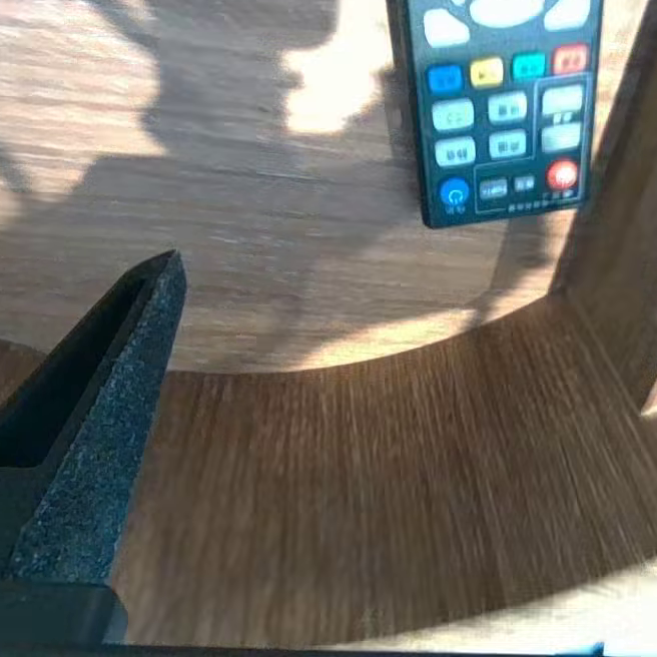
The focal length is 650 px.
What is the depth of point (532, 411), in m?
0.19
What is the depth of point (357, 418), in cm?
21.2
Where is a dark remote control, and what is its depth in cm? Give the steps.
Position in the image: (505, 86)
Edges: (406, 82), (596, 82)
Size in the image = 596 − 406 = 190 px
Actual size ≈ 5.2 cm
Depth = focal length × actual size / size in the image = 650 × 5.2 / 190 = 17.8 cm
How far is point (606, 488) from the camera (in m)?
0.16
